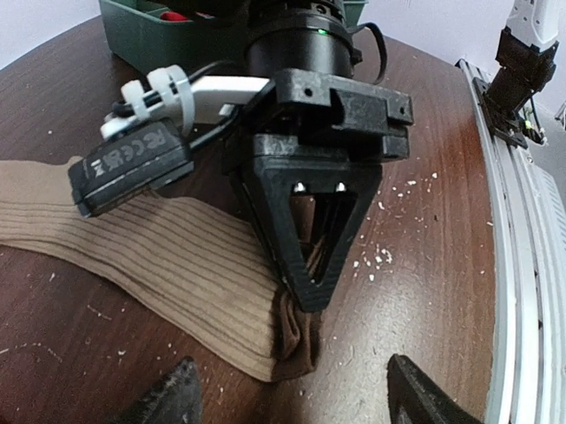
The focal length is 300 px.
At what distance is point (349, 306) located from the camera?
16.8cm

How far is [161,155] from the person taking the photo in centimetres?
10.6

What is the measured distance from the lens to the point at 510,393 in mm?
141

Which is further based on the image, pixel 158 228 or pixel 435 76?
pixel 435 76

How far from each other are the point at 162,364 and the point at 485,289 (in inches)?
8.74

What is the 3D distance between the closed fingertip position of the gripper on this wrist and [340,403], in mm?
65

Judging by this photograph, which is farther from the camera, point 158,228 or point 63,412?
point 158,228

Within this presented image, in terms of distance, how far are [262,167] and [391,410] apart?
103 millimetres

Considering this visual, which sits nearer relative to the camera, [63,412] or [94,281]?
[63,412]

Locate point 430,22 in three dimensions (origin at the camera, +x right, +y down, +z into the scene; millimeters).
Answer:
(294, -418, 486)

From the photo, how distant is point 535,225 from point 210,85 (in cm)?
32.1

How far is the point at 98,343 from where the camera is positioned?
0.425ft

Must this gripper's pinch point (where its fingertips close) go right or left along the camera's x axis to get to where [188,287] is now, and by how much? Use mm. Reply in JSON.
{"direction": "left", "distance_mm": 57}

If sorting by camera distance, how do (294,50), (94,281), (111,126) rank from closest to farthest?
(111,126), (294,50), (94,281)

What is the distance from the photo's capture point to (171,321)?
0.478 feet

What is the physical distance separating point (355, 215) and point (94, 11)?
66.8 centimetres

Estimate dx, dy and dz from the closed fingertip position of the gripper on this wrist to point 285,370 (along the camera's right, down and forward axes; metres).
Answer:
(-0.004, 0.024, 0.045)

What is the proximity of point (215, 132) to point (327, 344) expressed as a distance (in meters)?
0.124

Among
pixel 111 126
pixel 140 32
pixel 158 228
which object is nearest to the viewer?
pixel 111 126

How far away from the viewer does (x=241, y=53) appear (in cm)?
24.4

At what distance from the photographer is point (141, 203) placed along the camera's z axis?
18.4cm

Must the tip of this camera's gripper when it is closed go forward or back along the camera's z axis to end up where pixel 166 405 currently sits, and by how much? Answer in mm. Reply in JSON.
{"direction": "back", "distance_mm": 31}

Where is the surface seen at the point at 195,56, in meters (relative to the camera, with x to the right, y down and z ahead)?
(-0.081, -0.139, 0.218)

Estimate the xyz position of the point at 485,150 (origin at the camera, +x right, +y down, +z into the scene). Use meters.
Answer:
(0.236, -0.085, 0.301)

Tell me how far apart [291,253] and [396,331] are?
86 millimetres

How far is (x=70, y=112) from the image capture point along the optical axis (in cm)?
23.1

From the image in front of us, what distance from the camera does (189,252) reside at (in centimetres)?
16.8
